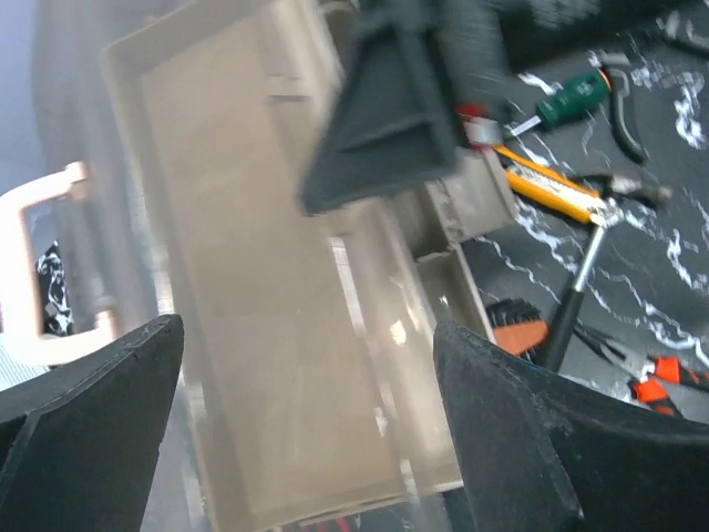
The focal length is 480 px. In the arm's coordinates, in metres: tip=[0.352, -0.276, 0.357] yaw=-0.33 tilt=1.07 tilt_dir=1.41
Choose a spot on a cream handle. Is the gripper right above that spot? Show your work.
Cream handle: pixel (10, 252)
Going straight down, the gripper lands at: (413, 342)
Offset right in the image: about -0.198 m
Offset up in the image: about 0.047 m
Image right, in the arm's axes = (cos(yaw), sin(yaw)) = (cos(-0.33), sin(-0.33)) = (0.946, -0.324)
Image up, in the arm's axes = (-sin(yaw), cos(yaw)) = (0.324, 0.946)
Move = offset right * image right + offset up * image up = -0.198 * (0.946, -0.324) + 0.047 * (0.324, 0.946) = (-0.172, 0.109) m
Target = tip + move = (0.352, -0.276) + (-0.172, 0.109) = (0.180, -0.167) m
Length of the move = sqrt((-0.172)^2 + 0.109^2) = 0.204 m
Lined up (within 0.02 m)? 0.204 >= 0.02, so no
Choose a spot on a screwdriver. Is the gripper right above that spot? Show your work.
Screwdriver: pixel (578, 99)
Going straight down, the gripper lands at: (413, 342)
Offset right in the image: about 0.157 m
Offset up in the image: about 0.213 m
Image right, in the arm's axes = (cos(yaw), sin(yaw)) = (cos(-0.33), sin(-0.33)) = (0.946, -0.324)
Image up, in the arm's axes = (-sin(yaw), cos(yaw)) = (0.324, 0.946)
Move = offset right * image right + offset up * image up = 0.157 * (0.946, -0.324) + 0.213 * (0.324, 0.946) = (0.218, 0.151) m
Target = tip + move = (0.352, -0.276) + (0.218, 0.151) = (0.570, -0.125) m
Length of the move = sqrt(0.218^2 + 0.151^2) = 0.265 m
Lined up (within 0.02 m)? 0.265 >= 0.02, so no
